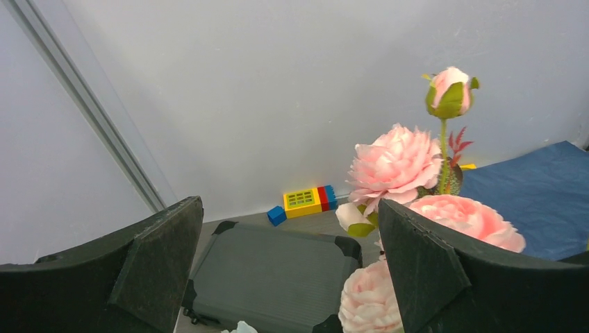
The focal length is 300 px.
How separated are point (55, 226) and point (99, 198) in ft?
0.39

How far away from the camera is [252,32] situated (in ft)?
1.91

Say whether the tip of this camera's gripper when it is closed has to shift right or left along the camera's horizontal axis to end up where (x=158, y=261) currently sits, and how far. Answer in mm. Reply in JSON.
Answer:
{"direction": "left", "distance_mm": 43}

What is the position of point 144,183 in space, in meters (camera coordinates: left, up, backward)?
(0.378, -0.041, -0.751)

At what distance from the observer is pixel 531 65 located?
67.6 centimetres

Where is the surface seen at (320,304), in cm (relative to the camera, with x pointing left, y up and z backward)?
(-4.5, -23.7, -51.7)

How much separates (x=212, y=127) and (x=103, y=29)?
0.28 meters

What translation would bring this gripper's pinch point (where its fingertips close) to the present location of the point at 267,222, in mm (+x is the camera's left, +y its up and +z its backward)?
(73, -133, -676)

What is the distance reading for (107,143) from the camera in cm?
66.1

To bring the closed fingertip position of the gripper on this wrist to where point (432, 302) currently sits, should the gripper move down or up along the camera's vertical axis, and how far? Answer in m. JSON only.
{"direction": "down", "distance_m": 0.023}

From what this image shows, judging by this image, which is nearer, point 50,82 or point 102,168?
point 50,82

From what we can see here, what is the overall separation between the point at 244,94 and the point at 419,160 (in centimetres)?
52.9

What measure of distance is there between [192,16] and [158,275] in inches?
22.59

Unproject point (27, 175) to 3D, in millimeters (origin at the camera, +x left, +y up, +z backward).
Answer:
(418, -12, -465)

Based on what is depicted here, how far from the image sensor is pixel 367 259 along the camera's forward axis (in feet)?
2.22

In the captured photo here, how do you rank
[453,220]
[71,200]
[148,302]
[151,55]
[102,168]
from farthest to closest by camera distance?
[102,168], [151,55], [71,200], [453,220], [148,302]

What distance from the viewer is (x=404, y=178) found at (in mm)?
186

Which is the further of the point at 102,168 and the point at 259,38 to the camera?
the point at 102,168

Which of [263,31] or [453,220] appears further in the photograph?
[263,31]

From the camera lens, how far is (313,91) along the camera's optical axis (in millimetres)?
668

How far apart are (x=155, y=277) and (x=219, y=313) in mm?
509

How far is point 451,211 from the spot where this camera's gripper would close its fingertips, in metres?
0.10

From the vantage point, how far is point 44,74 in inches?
21.18

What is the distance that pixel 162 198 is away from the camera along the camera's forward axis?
0.81 metres

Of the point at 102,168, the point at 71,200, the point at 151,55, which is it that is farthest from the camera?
the point at 102,168

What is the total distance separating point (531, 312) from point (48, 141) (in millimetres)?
665

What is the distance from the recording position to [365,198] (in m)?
0.20
